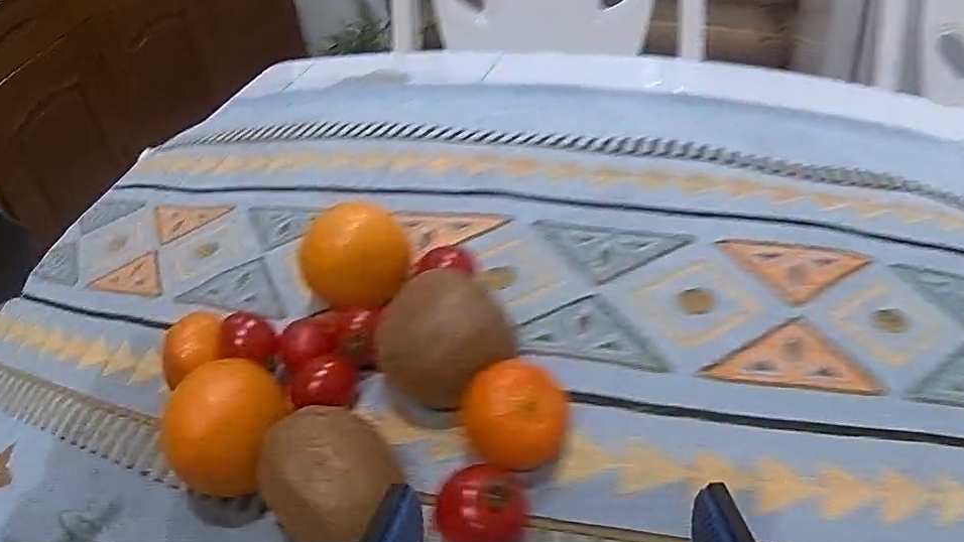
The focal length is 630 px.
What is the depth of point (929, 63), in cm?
52.6
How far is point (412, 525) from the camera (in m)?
0.111
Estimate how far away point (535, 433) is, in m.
0.229
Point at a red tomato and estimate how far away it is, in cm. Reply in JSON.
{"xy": [482, 512], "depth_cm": 20.6}
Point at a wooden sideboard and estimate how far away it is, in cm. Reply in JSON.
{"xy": [107, 52], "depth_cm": 99.8}
